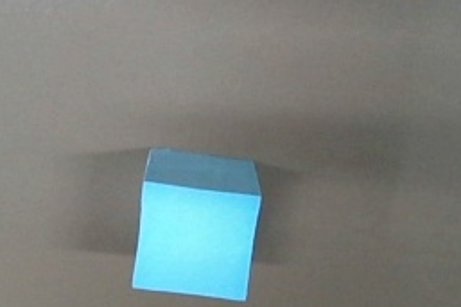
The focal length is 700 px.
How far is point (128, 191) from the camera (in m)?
0.415
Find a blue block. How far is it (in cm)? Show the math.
Pixel: (200, 198)
Edge pixels: (189, 293), (205, 155)
Size in pixels = √((205 − 189)² + (293 − 155)²) = 139 px
True size ≈ 7.7 cm
Depth = focal length × true size / size in pixels = 700 × 7.7 / 139 = 38.8 cm
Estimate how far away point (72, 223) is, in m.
0.419
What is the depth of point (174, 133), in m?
0.407
